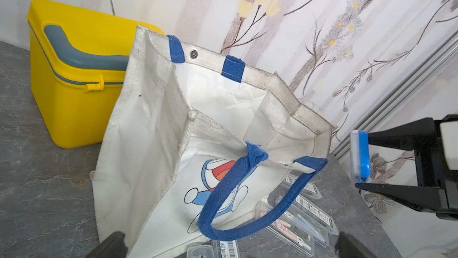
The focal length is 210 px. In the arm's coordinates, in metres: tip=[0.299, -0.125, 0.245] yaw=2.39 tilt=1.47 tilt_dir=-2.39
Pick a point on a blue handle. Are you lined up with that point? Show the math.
Blue handle: pixel (248, 161)
Where the gripper would land, going straight down: below the picture
Error right in the picture: about 0.034 m
Error up in the picture: about 0.091 m
Picture right, in the arm's axes = (cos(yaw), sin(yaw)) = (cos(2.39), sin(2.39)) = (-0.731, 0.683)
Picture up, in the arm's axes = (-sin(yaw), cos(yaw)) = (-0.683, -0.731)
Move = error right * picture right + error up * picture up = 0.034 * (-0.731, 0.683) + 0.091 * (-0.683, -0.731) = (-0.087, -0.043) m
Target = tip + move = (0.299, -0.125) + (-0.087, -0.043) = (0.212, -0.168) m
Length of the move = sqrt((-0.087)^2 + (-0.043)^2) = 0.097 m
Lined up (within 0.02 m)? 0.097 >= 0.02, so no
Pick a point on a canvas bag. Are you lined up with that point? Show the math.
Canvas bag: pixel (210, 131)
Where the gripper would land, going straight down: below the picture
Error right in the picture: about -0.012 m
Error up in the picture: about 0.085 m
Picture right, in the arm's axes = (cos(yaw), sin(yaw)) = (cos(2.39), sin(2.39)) = (-0.731, 0.683)
Picture up, in the arm's axes = (-sin(yaw), cos(yaw)) = (-0.683, -0.731)
Move = error right * picture right + error up * picture up = -0.012 * (-0.731, 0.683) + 0.085 * (-0.683, -0.731) = (-0.049, -0.070) m
Target = tip + move = (0.299, -0.125) + (-0.049, -0.070) = (0.250, -0.195) m
Length of the move = sqrt((-0.049)^2 + (-0.070)^2) = 0.085 m
Lined up (within 0.02 m)? 0.085 >= 0.02, so no
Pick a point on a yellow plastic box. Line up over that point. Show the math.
Yellow plastic box: pixel (80, 49)
Where the gripper would land, going straight down: below the picture
Error right in the picture: about -0.170 m
Error up in the picture: about 0.212 m
Picture right, in the arm's axes = (cos(yaw), sin(yaw)) = (cos(2.39), sin(2.39)) = (-0.731, 0.683)
Picture up, in the arm's axes = (-sin(yaw), cos(yaw)) = (-0.683, -0.731)
Move = error right * picture right + error up * picture up = -0.170 * (-0.731, 0.683) + 0.212 * (-0.683, -0.731) = (-0.021, -0.271) m
Target = tip + move = (0.299, -0.125) + (-0.021, -0.271) = (0.278, -0.396) m
Length of the move = sqrt((-0.021)^2 + (-0.271)^2) = 0.272 m
Lined up before moving (within 0.02 m)? 0.272 >= 0.02, so no
